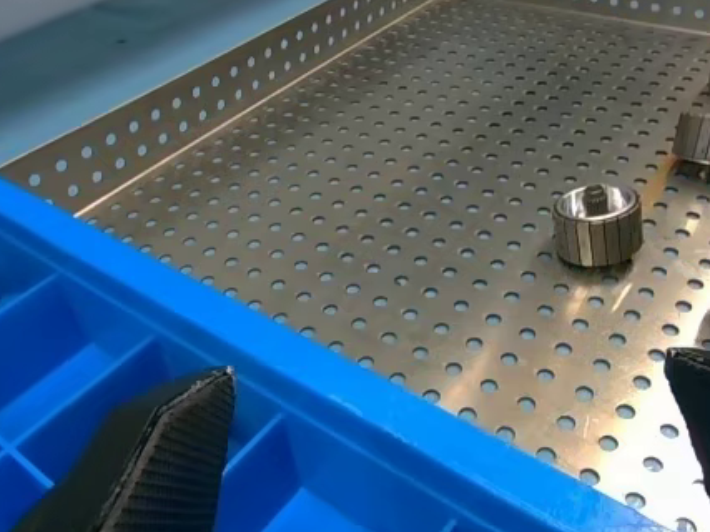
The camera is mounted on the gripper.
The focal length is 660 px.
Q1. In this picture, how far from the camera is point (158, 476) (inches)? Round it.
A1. 3 in

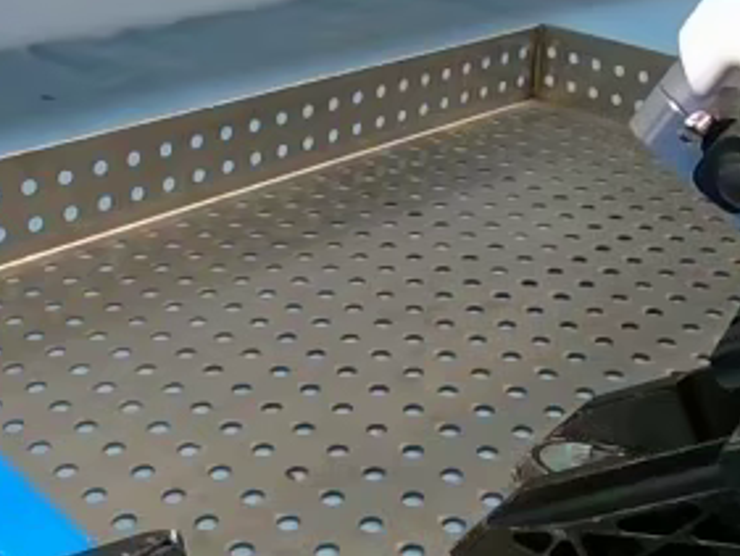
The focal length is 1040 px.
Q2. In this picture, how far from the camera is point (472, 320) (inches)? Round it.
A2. 14 in

